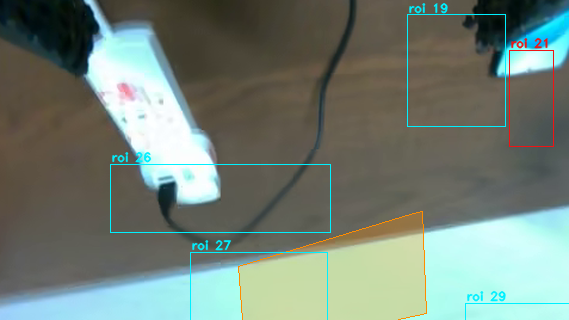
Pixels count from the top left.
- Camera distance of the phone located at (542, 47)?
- 35.9 centimetres
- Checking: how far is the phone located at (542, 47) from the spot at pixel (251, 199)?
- 36.2 centimetres
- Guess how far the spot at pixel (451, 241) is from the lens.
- 58.9 centimetres
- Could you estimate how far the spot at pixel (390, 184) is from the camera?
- 50.9 centimetres
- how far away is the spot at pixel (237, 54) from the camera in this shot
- 34.6 centimetres
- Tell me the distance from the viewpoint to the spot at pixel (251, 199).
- 50.5 centimetres
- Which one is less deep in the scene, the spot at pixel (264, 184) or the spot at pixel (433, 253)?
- The spot at pixel (264, 184)
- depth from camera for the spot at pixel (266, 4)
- 31.6 centimetres
